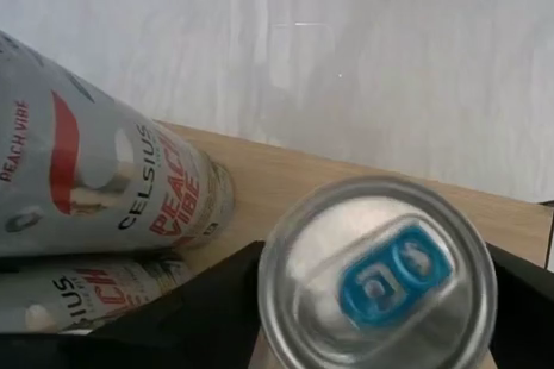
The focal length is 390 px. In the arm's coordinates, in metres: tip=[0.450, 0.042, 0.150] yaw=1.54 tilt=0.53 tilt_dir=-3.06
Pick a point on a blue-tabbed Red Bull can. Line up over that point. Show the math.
Blue-tabbed Red Bull can: pixel (377, 287)
Going straight down, the gripper lands at: (363, 257)
Offset right in the image ≈ 0.002 m
Offset up in the image ≈ -0.007 m
Image right, in the arm's axes = (cos(yaw), sin(yaw)) = (cos(1.54), sin(1.54)) = (0.031, 1.000)
Image up, in the arm's axes = (-sin(yaw), cos(yaw)) = (-1.000, 0.031)
Move = offset right × image right + offset up × image up = 0.002 × (0.031, 1.000) + (-0.007) × (-1.000, 0.031) = (0.007, 0.002) m
New position = tip + move = (0.450, 0.042) + (0.007, 0.002) = (0.457, 0.044) m
Distance to move = √(0.007² + 0.002²) = 0.007 m
Already lined up (within 0.02 m)? 0.007 < 0.02, so yes
